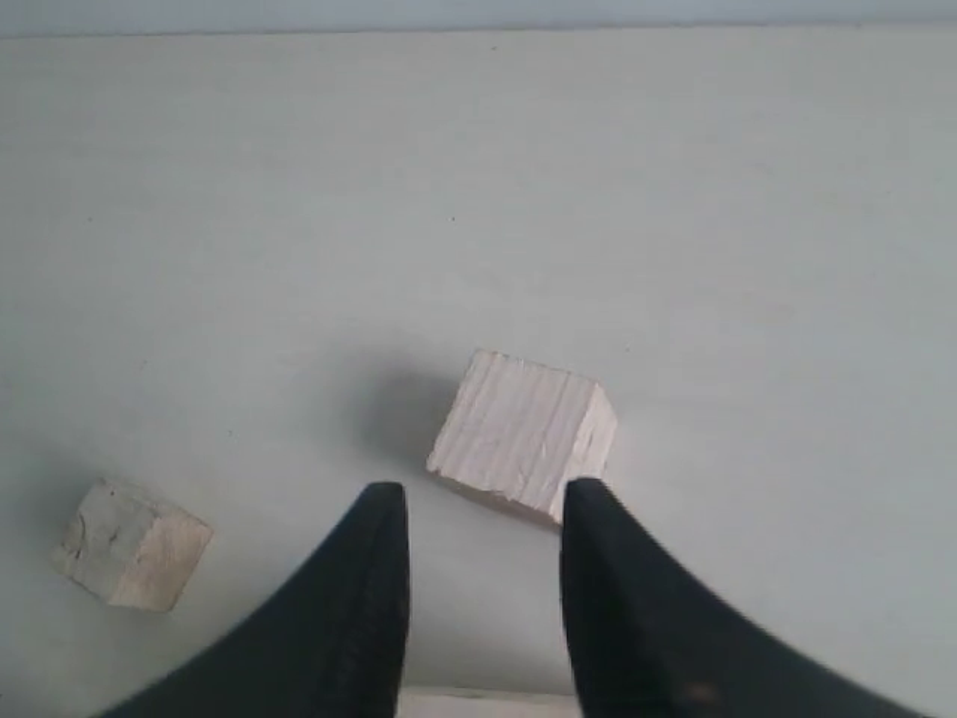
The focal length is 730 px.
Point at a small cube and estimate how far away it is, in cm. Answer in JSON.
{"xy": [530, 427], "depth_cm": 26.1}
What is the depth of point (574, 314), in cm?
32.8
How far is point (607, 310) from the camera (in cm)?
32.4
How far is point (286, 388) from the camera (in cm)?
36.1
